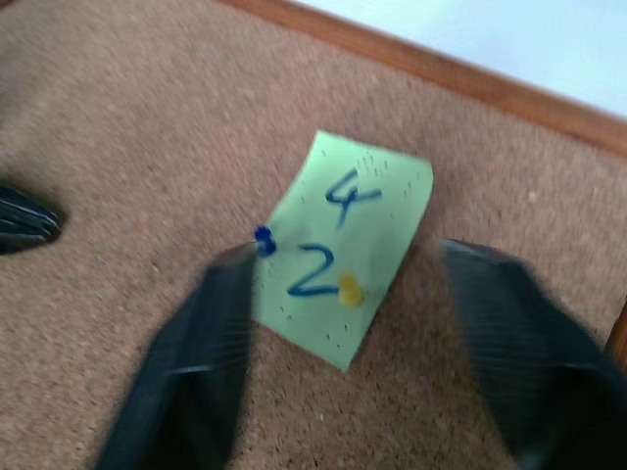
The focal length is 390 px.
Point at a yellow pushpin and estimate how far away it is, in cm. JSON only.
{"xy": [349, 290], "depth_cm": 13.0}
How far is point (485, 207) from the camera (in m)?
0.143
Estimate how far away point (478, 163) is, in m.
0.153
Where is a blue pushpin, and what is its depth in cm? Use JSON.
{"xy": [264, 237], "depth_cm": 13.9}
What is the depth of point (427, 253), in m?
0.136
